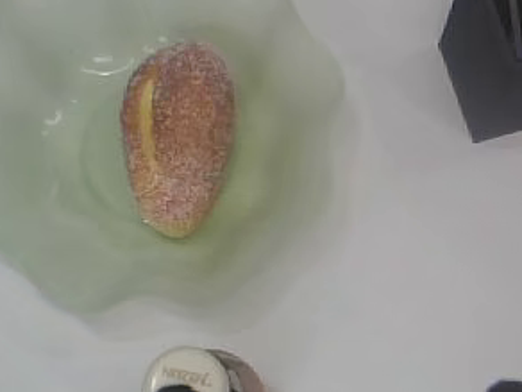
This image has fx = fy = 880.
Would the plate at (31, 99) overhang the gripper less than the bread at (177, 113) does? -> No
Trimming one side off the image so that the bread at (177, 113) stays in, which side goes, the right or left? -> Right
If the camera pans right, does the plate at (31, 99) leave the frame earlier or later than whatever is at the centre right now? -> Earlier
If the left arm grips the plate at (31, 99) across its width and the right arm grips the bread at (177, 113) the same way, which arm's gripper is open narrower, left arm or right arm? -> Right arm
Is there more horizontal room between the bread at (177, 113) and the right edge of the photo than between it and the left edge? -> Yes
